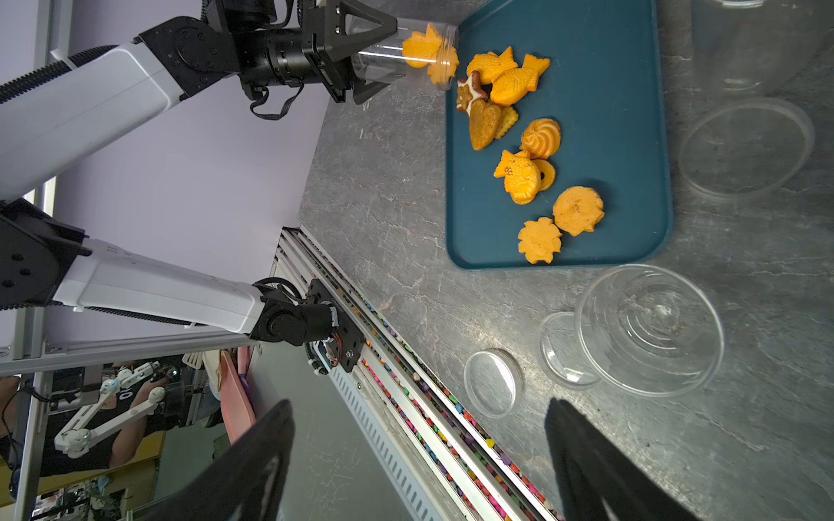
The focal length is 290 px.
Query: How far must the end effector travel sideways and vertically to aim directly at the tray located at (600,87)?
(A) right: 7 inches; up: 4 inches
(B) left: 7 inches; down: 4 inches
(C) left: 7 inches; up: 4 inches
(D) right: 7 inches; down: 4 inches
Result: (A) right: 7 inches; up: 4 inches
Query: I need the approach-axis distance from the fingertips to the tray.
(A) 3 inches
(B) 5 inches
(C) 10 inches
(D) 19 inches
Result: (C) 10 inches
